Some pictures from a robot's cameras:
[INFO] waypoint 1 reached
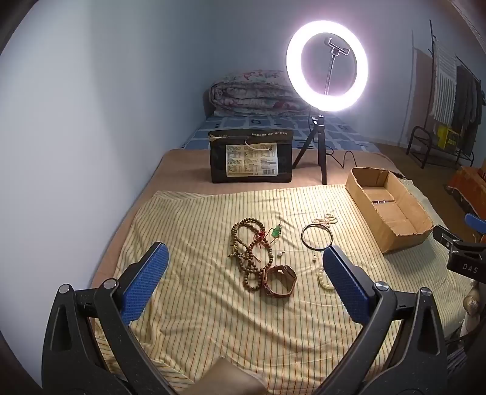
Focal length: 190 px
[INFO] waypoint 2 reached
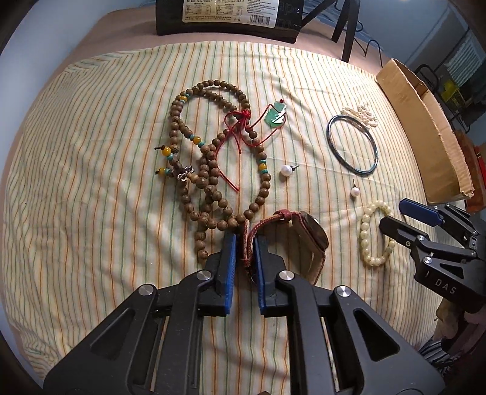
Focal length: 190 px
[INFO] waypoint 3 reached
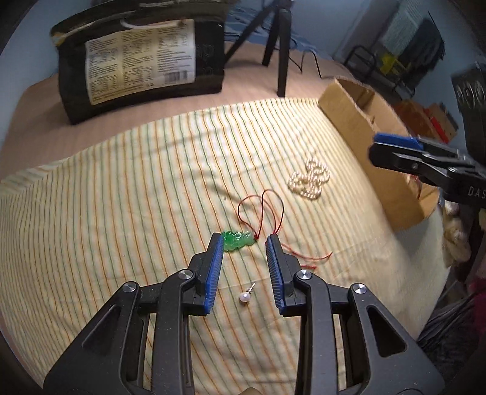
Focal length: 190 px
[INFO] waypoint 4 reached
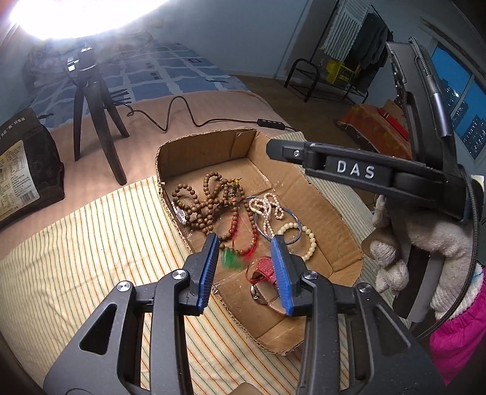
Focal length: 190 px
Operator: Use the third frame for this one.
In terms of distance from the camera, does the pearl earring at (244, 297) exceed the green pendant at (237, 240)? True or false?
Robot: false
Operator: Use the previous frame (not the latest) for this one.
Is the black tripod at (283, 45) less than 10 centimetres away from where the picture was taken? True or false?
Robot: false
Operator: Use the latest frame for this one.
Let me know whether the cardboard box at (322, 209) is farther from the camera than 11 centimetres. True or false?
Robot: true
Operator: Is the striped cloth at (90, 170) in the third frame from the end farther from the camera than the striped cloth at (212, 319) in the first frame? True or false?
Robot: false
